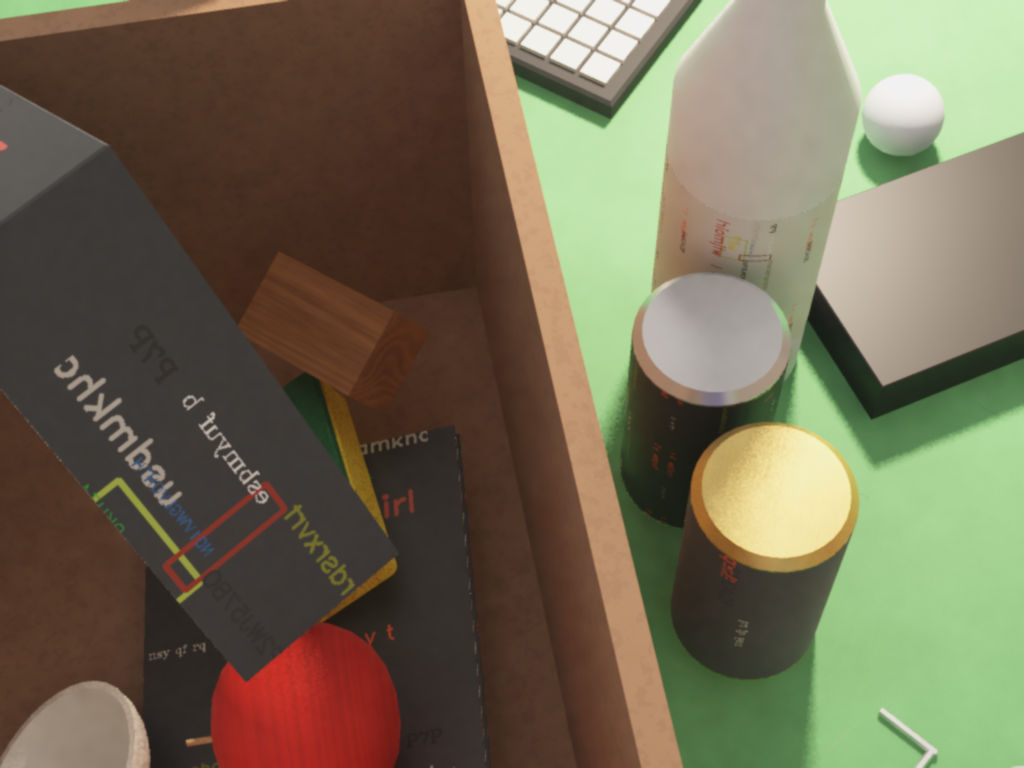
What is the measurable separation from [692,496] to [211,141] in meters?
0.258

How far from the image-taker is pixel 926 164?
34.68 inches

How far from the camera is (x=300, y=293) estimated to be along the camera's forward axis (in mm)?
725

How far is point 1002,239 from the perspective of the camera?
0.817m

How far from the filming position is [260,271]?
2.610 ft

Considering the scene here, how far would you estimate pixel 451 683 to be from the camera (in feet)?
2.225

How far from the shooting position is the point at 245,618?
511 millimetres

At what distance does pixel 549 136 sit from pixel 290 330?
0.236m

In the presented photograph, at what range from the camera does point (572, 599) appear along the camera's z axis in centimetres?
60.9

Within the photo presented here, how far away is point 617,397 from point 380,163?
167 millimetres

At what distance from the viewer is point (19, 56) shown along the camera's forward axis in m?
0.648

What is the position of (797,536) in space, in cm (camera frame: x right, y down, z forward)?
(11.0, 5.9, 63.3)

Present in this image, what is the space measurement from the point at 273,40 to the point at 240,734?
274 millimetres

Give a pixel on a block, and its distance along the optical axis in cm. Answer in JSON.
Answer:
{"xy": [332, 332], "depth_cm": 71.1}

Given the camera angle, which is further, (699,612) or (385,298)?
(385,298)

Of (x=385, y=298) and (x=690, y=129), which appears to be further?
(x=385, y=298)

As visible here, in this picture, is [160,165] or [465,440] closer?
[160,165]

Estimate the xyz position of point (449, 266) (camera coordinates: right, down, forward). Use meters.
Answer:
(-0.031, -0.059, 0.821)
